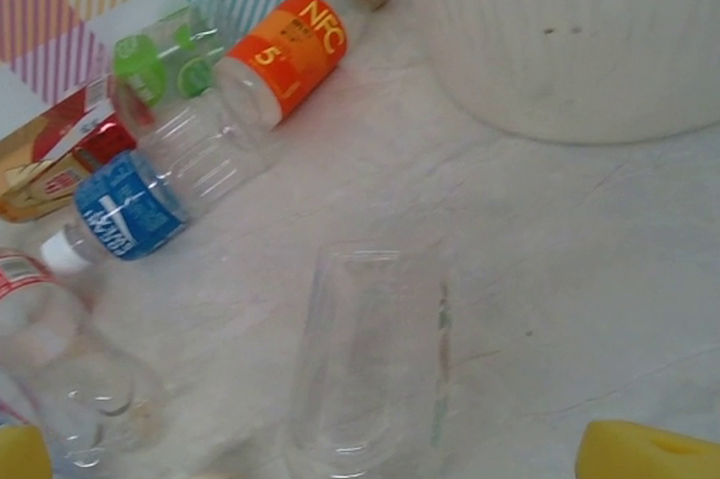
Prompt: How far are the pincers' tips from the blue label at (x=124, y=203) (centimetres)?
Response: Roughly 26.9 centimetres.

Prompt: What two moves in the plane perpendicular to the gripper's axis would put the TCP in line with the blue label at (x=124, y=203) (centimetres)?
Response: Left 11.3 centimetres, down 4.6 centimetres.

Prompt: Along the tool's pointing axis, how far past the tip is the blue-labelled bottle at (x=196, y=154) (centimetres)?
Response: Roughly 25.2 centimetres.

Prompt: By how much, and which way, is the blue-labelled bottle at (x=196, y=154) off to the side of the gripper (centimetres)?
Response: Left 6.8 centimetres.

